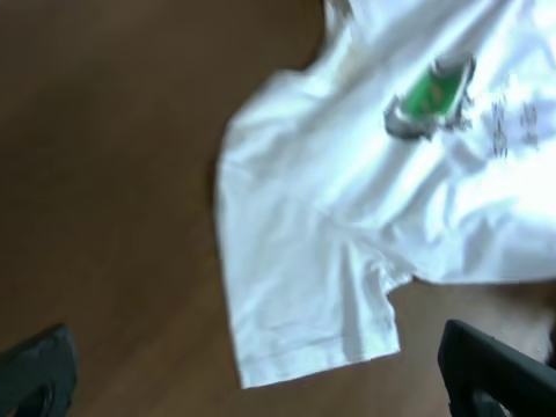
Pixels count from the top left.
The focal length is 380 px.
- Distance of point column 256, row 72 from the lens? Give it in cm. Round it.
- ~44 centimetres.
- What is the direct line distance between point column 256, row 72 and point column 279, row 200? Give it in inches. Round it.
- ~6 inches.
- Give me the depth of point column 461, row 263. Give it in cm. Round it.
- ~40 centimetres.
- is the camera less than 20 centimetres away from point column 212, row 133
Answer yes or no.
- No.
